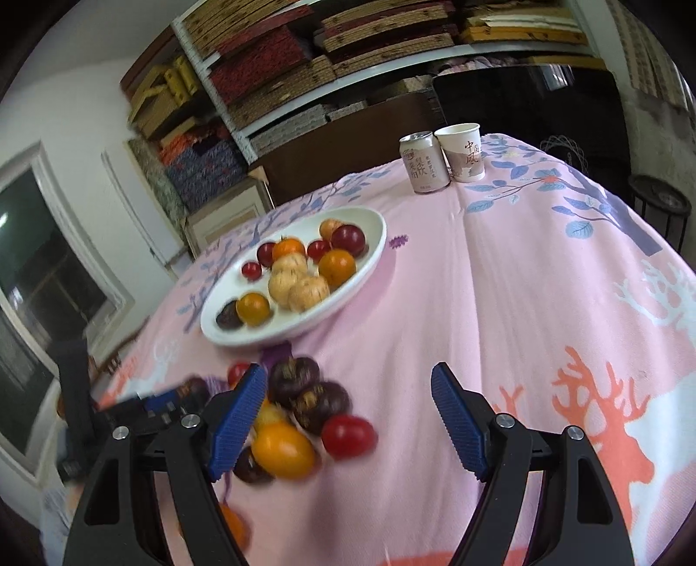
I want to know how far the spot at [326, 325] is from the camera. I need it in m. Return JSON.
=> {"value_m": 0.253}
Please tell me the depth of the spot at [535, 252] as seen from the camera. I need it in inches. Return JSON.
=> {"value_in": 7.6}
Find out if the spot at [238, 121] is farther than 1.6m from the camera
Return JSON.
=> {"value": false}
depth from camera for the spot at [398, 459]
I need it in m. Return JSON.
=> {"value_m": 0.135}
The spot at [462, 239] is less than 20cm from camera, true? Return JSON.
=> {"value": false}
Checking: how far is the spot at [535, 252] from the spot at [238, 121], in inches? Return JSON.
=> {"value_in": 52.9}
